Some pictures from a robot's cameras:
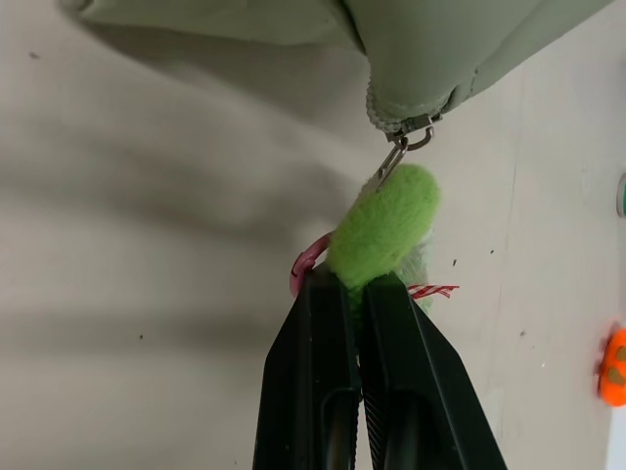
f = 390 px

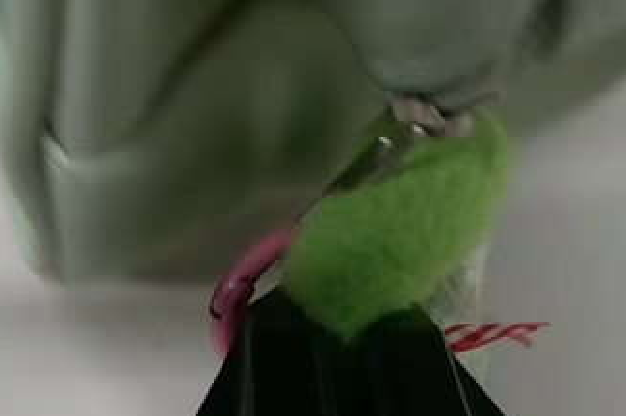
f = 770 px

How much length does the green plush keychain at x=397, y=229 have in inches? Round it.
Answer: 1 in
